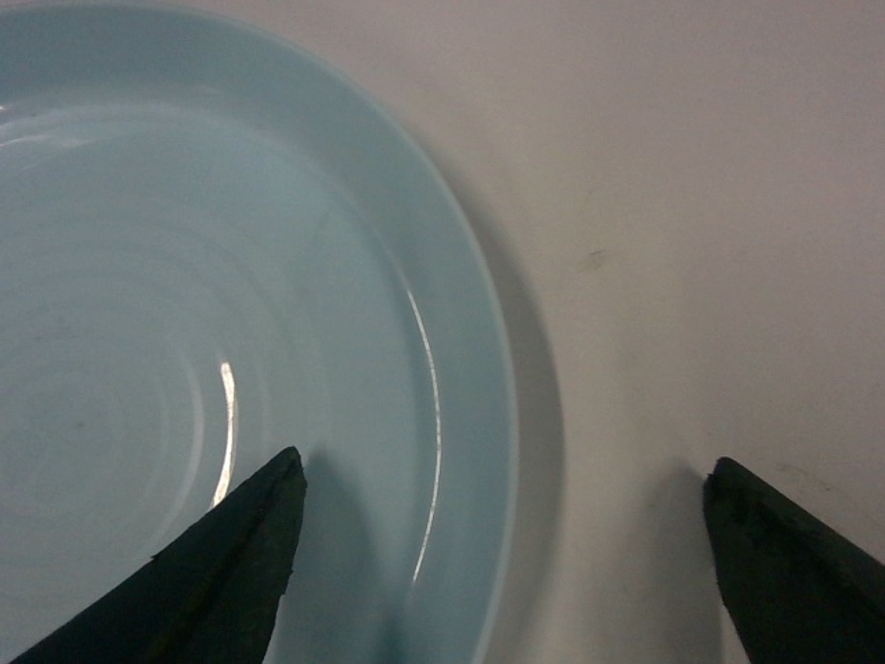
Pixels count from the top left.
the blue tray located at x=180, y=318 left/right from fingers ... 66 mm to the left.
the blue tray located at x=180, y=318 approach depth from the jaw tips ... 25 mm.
